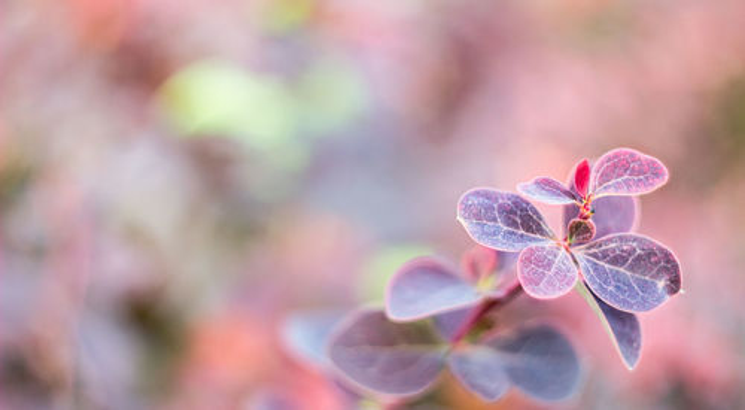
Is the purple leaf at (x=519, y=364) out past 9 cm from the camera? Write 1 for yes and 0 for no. 1
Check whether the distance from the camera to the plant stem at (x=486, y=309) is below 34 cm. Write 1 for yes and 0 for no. 1
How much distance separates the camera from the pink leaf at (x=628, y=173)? Roughly 18.7 cm.
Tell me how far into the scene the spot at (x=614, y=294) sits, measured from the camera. It's roughly 18.3 cm from the lens.
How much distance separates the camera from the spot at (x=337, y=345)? Its depth is about 21.6 cm.
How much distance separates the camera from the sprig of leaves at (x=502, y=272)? 21.5 cm or so.
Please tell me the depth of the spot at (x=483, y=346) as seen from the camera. Looks like 22.4 cm.
